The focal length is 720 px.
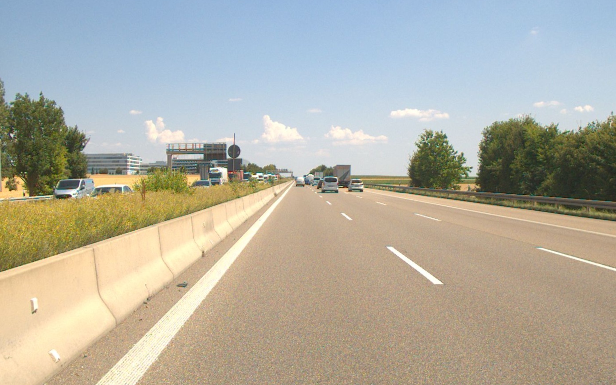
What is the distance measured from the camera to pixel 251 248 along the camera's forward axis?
16594 mm

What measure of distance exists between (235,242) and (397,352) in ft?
38.2

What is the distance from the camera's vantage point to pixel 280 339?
7.03 meters

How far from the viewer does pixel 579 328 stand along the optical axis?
25.0 ft

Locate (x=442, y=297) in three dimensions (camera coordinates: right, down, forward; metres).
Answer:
(1.82, 1.34, 9.66)

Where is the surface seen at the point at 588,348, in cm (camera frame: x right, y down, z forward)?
(263, 140, 672)

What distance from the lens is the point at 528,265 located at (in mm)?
13514

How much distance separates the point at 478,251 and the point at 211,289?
7.91 meters

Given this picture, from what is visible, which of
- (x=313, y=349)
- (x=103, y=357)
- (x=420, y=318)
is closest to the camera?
(x=103, y=357)

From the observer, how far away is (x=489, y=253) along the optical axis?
51.1 ft

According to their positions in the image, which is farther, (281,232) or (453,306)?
(281,232)

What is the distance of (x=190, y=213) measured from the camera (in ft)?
50.6

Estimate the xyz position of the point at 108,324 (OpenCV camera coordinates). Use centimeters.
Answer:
(-198, 124, 714)

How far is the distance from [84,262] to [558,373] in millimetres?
4488

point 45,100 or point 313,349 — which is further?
point 45,100

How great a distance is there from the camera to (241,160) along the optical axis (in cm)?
4177

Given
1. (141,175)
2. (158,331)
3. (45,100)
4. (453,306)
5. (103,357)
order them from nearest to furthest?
(103,357) → (158,331) → (453,306) → (141,175) → (45,100)

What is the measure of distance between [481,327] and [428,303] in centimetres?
138

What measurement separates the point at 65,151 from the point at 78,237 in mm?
68738

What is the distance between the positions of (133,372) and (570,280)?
8057 millimetres

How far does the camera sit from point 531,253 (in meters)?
15.8

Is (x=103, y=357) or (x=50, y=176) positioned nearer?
(x=103, y=357)

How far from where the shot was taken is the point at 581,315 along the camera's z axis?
8388mm
